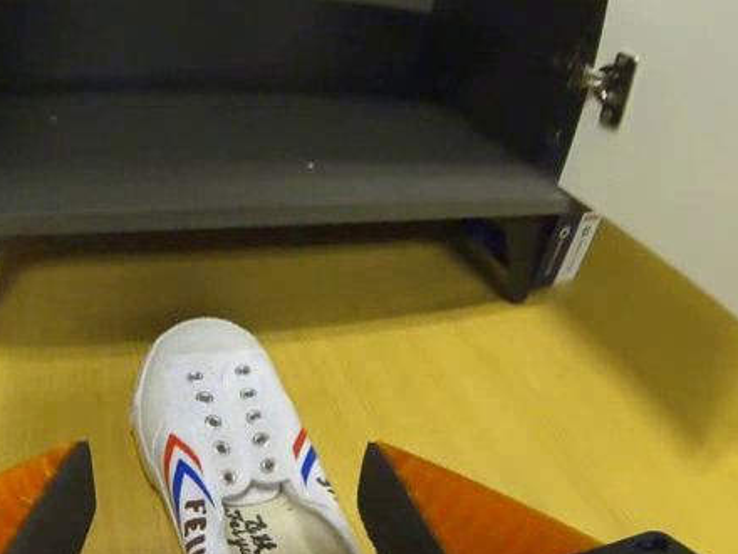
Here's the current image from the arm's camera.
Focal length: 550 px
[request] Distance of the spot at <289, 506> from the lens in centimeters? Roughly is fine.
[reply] 21 centimeters
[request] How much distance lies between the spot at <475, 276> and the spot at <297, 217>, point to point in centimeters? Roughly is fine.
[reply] 24 centimeters
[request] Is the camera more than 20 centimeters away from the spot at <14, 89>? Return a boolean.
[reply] true
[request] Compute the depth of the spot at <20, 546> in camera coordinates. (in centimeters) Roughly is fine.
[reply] 8 centimeters
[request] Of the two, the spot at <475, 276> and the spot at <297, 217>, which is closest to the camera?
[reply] the spot at <297, 217>
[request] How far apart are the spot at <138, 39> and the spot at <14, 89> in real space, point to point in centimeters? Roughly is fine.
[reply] 14 centimeters
